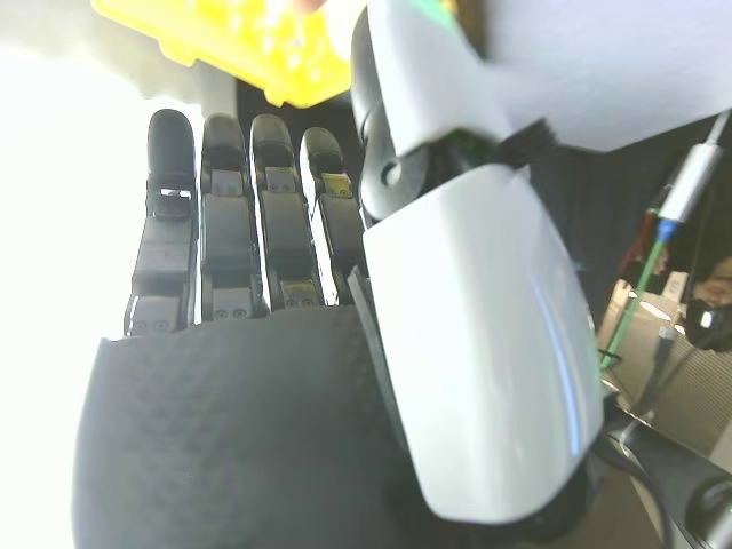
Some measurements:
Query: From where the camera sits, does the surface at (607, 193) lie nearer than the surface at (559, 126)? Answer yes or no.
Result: no
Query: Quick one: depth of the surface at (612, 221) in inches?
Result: 30.0 inches
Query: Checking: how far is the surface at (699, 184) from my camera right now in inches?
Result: 14.1 inches
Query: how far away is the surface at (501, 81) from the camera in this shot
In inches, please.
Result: 14.6 inches
